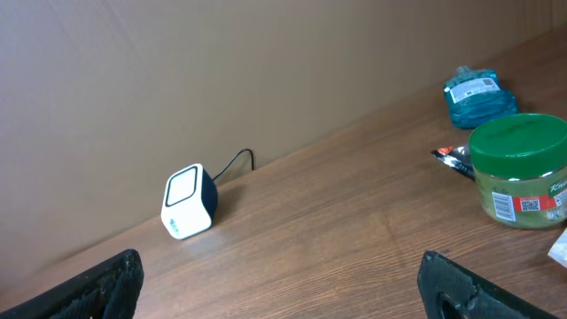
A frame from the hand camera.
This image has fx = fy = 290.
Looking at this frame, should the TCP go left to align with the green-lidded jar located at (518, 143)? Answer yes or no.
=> no
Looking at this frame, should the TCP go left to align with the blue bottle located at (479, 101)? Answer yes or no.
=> no
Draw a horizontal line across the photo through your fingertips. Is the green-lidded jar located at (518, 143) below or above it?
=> above
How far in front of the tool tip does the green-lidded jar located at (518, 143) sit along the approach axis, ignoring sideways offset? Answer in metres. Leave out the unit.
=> 0.146
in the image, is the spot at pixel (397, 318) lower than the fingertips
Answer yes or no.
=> yes
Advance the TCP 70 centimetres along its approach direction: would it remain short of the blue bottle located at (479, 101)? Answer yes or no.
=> no
